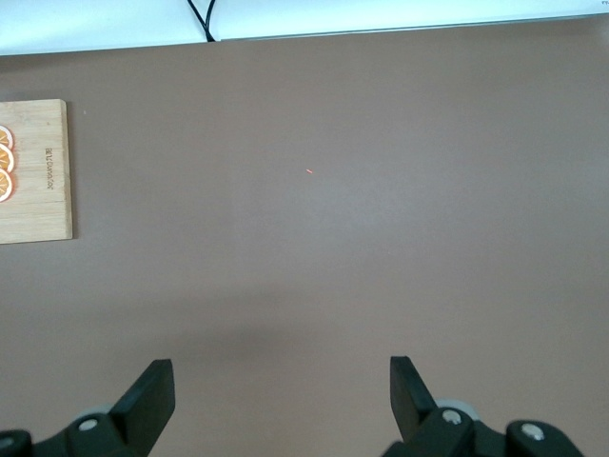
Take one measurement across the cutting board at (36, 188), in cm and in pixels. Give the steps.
Actual size ≈ 23.5 cm
Edges: (36, 101), (36, 241)
Size in the image = 241 - 101 = 140 px
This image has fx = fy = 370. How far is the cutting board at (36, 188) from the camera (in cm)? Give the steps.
Distance from the camera = focal length × actual size / size in the image = 370 × 23.5 / 140 = 62.1 cm
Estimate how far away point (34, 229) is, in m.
0.609
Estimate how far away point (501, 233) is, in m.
0.634
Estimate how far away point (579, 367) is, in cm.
62.9
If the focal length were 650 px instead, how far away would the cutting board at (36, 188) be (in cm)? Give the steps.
Distance from the camera = focal length × actual size / size in the image = 650 × 23.5 / 140 = 109.1 cm
